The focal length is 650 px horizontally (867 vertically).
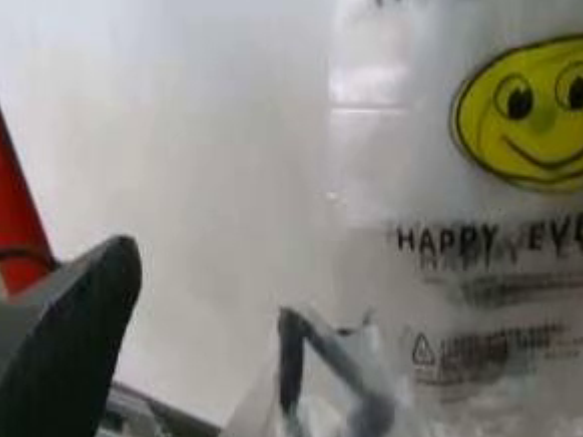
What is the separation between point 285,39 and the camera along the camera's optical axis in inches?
19.37

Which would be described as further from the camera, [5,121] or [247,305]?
[5,121]

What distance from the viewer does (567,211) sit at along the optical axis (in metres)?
0.350

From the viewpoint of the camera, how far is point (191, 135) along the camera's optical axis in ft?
2.022

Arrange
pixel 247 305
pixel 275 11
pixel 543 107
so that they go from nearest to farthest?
1. pixel 543 107
2. pixel 275 11
3. pixel 247 305

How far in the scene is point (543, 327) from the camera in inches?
15.32

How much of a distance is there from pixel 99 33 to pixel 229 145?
19.5 centimetres

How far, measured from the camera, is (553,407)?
0.398 metres

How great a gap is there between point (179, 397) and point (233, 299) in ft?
0.653

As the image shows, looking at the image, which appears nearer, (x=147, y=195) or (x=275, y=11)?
(x=275, y=11)

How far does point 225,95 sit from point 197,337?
245mm

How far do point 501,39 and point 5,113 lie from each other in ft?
2.515

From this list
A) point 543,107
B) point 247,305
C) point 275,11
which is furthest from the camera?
point 247,305

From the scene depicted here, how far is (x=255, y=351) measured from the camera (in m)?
0.653

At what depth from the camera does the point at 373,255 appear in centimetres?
43.0

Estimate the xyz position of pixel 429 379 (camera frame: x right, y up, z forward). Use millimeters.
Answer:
(94, -81, 430)

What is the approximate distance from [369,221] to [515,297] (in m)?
0.100

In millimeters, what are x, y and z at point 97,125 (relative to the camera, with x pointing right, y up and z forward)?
(-213, 77, 742)

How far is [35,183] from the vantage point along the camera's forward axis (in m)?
0.922

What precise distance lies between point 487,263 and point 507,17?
0.368 feet

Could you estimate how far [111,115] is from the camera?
28.03 inches

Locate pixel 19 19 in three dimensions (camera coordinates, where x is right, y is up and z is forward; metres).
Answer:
(-0.319, 0.176, 0.798)

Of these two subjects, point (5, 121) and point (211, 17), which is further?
point (5, 121)
